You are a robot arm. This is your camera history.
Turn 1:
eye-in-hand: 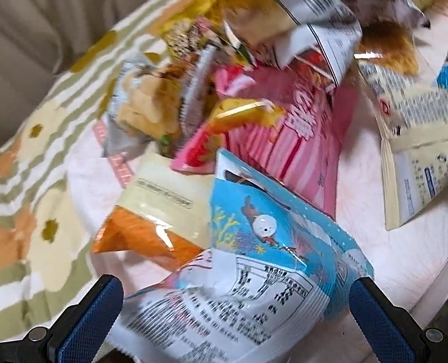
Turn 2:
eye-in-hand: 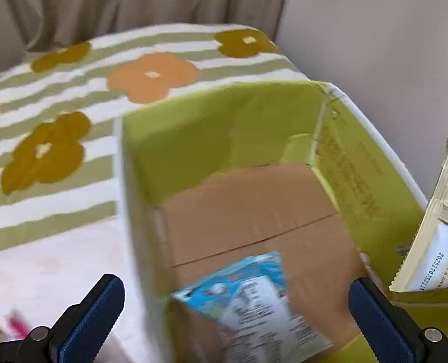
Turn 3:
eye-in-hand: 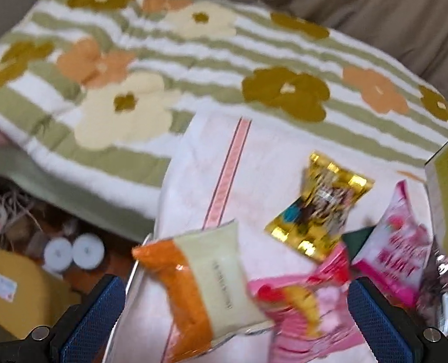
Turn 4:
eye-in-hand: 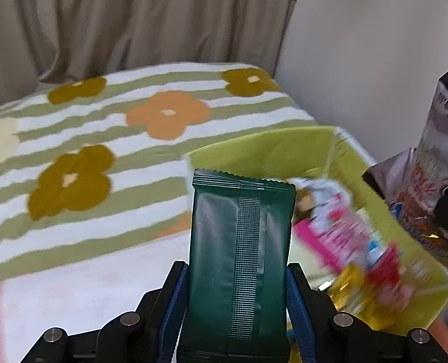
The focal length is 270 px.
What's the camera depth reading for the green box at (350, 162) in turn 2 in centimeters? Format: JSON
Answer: {"value_cm": 31.3}
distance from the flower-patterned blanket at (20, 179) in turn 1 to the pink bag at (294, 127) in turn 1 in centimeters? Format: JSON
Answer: {"value_cm": 106.5}
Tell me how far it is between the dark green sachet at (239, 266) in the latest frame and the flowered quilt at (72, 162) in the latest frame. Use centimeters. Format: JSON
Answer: {"value_cm": 81.5}
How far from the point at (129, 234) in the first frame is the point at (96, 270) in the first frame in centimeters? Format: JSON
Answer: {"value_cm": 4.4}
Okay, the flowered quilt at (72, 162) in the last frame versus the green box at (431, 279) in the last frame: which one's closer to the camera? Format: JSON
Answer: {"value": "green box"}
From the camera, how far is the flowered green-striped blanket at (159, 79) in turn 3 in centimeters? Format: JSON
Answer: {"value_cm": 72.6}
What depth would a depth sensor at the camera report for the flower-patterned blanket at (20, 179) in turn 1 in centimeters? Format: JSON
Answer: {"value_cm": 82.5}
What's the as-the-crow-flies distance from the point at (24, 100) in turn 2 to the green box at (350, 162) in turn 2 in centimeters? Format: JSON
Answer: {"value_cm": 102.8}
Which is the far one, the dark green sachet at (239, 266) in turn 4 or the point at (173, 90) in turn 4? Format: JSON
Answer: {"value": "point at (173, 90) in turn 4"}
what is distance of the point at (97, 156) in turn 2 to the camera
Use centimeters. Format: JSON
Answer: {"value_cm": 63.8}
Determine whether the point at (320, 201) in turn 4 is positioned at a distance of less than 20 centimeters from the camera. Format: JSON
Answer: {"value": false}
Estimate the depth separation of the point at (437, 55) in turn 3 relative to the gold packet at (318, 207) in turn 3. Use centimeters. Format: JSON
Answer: {"value_cm": 67.5}
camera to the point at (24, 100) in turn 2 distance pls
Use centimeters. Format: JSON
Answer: {"value_cm": 74.5}
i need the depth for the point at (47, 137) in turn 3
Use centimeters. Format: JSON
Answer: {"value_cm": 56.8}
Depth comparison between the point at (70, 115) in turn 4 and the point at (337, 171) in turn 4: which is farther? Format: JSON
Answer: {"value": "point at (70, 115) in turn 4"}
